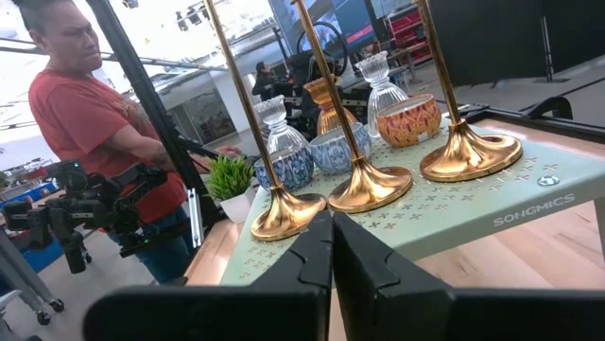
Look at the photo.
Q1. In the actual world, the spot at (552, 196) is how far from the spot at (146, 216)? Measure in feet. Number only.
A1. 3.0

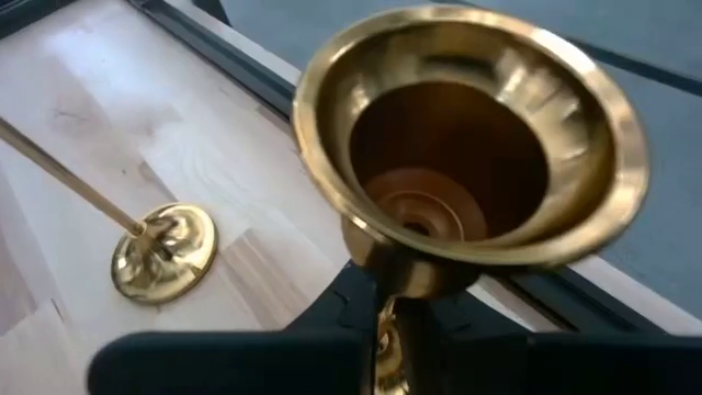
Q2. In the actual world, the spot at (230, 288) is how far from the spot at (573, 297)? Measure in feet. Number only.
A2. 0.6

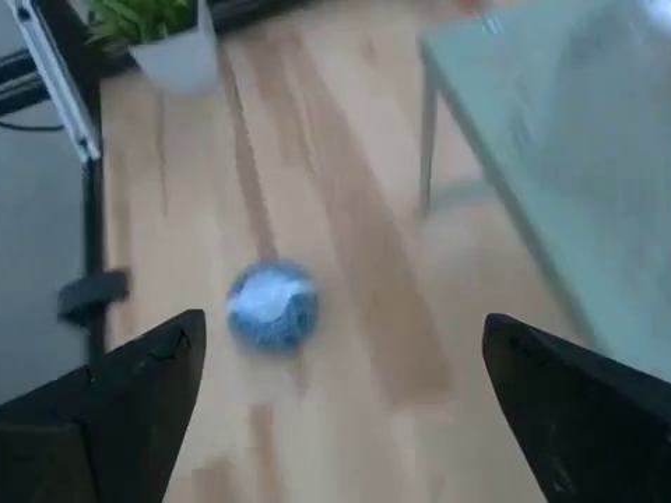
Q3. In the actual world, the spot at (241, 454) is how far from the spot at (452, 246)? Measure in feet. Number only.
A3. 0.7

